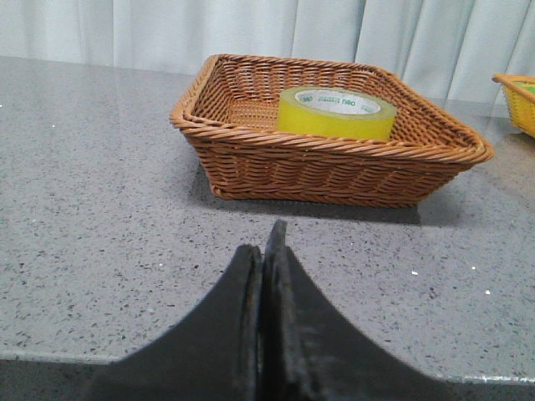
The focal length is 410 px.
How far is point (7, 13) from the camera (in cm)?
70.0
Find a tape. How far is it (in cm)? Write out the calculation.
Pixel: (343, 121)
Endpoints: (279, 107), (394, 118)
Size in the image = sqrt((394 - 279)^2 + (118 - 107)^2) = 116 px
Physical size: about 10.3 cm
Distance = focal length * physical size / size in the image = 410 * 10.3 / 116 = 36.4 cm
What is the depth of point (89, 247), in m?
0.256
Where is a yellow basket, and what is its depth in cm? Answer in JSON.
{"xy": [521, 99], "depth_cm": 55.6}
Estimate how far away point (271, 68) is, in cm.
57.7
